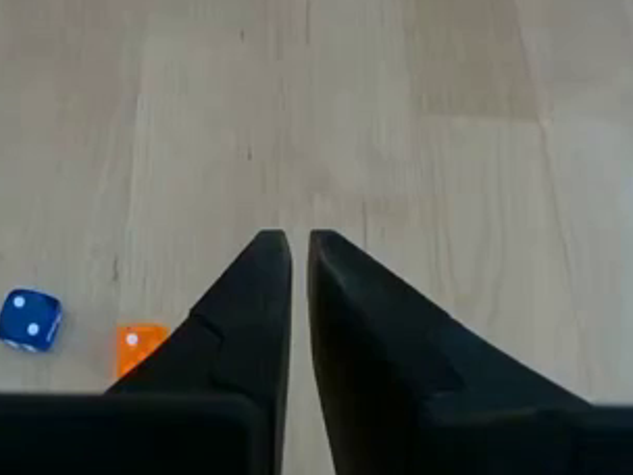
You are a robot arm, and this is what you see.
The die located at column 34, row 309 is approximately 0.7 in in width.
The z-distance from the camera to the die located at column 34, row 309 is 7.5 in.
